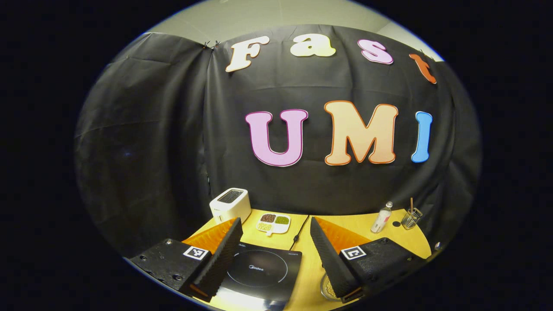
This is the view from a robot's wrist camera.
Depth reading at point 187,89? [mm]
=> 567
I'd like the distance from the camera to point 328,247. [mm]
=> 82
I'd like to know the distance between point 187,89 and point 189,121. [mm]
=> 227
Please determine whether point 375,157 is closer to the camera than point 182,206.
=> yes
